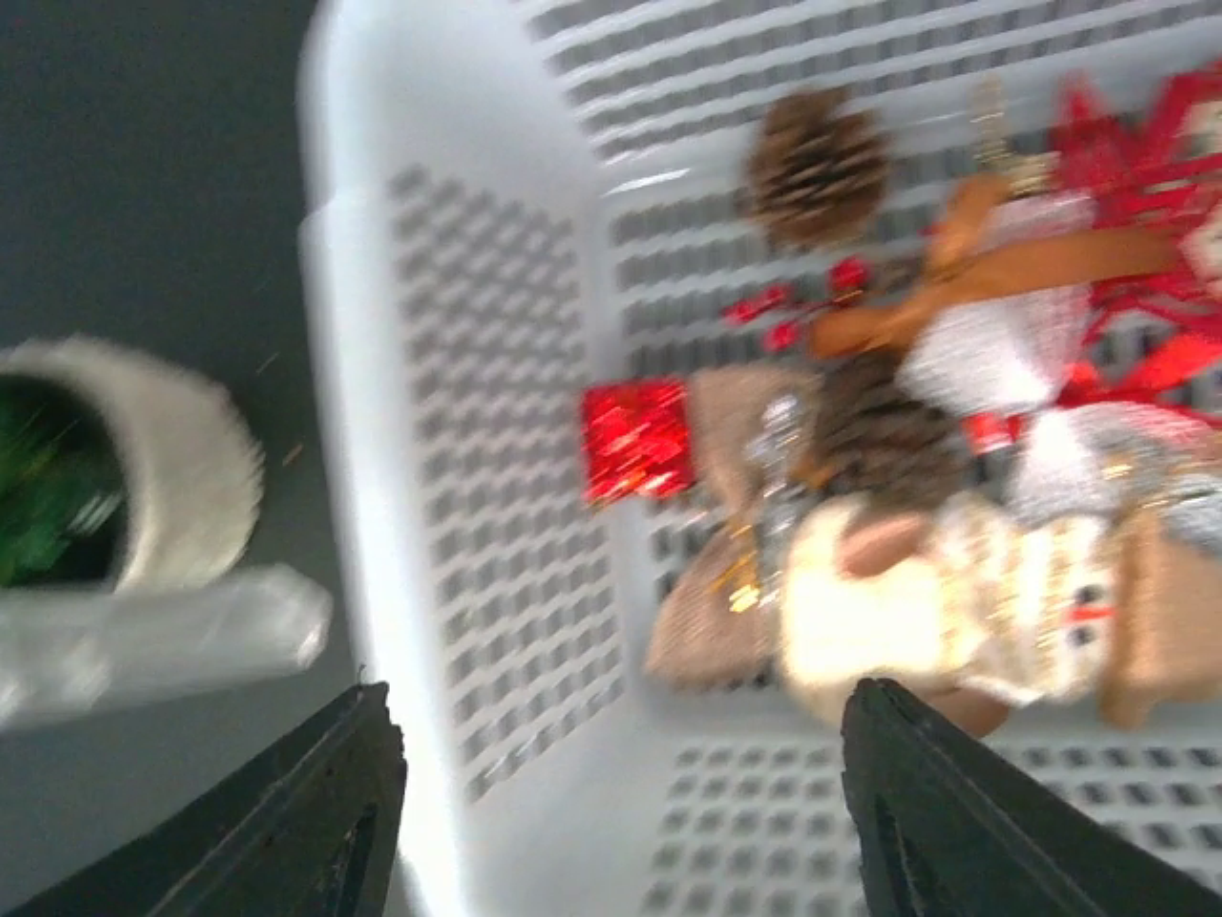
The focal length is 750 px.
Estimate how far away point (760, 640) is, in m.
0.247
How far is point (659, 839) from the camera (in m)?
0.207
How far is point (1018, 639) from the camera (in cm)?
21.5
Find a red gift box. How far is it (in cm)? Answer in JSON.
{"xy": [636, 438], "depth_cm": 22.7}
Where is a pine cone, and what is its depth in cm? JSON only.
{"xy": [818, 167], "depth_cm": 21.2}
